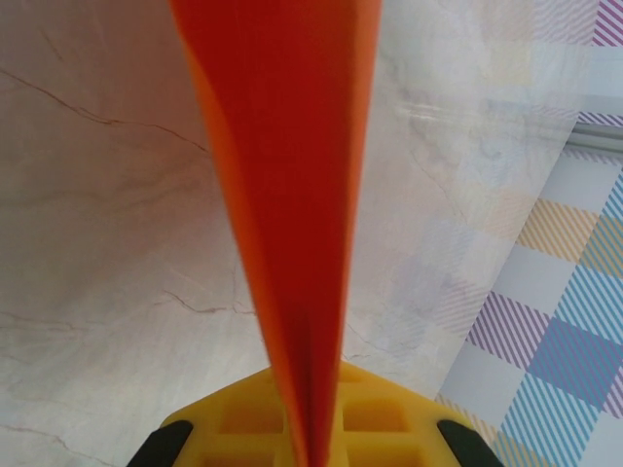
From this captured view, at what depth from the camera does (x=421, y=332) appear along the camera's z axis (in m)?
0.34

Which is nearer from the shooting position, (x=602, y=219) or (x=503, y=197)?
(x=503, y=197)

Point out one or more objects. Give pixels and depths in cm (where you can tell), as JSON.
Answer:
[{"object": "pale marbled table", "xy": [97, 242], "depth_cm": 9.9}, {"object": "orange paper", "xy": [292, 195]}]

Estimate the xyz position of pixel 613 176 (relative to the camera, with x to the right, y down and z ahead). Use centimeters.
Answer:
(47.8, -9.1, 59.0)

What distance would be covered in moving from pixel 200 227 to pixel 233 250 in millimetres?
18

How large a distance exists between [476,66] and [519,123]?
0.476 feet

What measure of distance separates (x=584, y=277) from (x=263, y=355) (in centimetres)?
56.6

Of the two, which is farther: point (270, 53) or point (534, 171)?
point (534, 171)

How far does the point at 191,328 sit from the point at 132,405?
0.03 m

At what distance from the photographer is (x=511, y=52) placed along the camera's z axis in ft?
0.90

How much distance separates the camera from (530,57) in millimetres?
307

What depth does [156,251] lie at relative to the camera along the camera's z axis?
0.11 meters

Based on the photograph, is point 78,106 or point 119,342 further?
point 119,342

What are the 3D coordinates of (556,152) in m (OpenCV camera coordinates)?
(0.353, -0.117, 0.537)

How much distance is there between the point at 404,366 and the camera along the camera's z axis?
33.9cm

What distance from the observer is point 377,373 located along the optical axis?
0.958ft

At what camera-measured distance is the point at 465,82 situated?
0.761ft

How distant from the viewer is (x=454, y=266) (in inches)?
13.72
